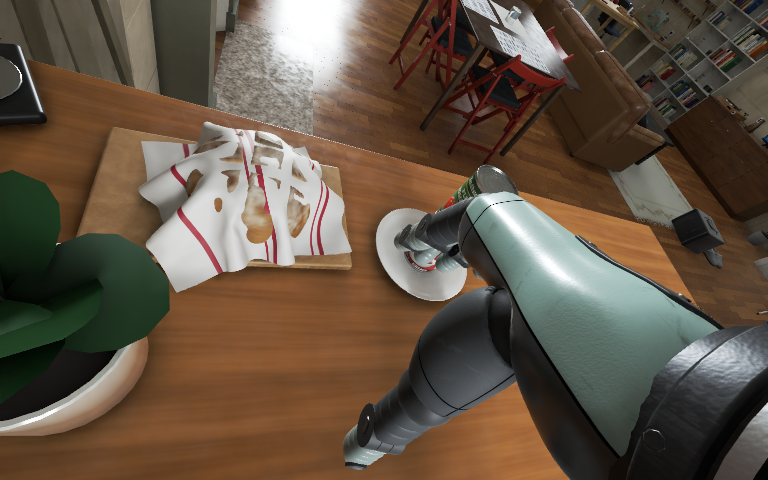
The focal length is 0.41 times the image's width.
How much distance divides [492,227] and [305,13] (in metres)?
3.241

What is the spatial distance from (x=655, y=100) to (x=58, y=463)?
8.557m

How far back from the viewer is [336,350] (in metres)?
0.487

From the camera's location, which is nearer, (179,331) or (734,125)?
(179,331)

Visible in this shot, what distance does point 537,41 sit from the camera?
2.494 m

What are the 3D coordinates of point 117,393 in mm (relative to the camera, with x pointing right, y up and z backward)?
(-262, -151, -326)

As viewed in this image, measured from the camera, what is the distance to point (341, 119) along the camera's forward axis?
2.213 meters

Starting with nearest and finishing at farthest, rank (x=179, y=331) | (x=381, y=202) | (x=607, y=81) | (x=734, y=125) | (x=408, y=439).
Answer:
(x=408, y=439) → (x=179, y=331) → (x=381, y=202) → (x=607, y=81) → (x=734, y=125)

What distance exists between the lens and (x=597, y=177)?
3576mm

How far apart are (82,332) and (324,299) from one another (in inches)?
11.98

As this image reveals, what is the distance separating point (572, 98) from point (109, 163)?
415.3 centimetres

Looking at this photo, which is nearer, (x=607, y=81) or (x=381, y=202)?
(x=381, y=202)

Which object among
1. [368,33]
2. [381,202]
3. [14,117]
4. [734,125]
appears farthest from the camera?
[734,125]

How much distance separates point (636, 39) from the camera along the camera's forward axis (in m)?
6.998

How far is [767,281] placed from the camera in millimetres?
4240

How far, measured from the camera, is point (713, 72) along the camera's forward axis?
5735 mm

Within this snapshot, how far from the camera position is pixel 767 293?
4019mm

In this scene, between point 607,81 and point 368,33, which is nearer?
point 368,33

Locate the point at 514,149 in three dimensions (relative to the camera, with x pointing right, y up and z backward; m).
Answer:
(1.207, 0.837, -3.072)

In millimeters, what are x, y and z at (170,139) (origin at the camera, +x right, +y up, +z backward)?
(-339, 159, -527)

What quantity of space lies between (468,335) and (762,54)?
328.77 inches

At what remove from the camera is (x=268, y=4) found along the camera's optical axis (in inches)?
99.71

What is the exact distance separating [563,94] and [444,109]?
1.712 meters
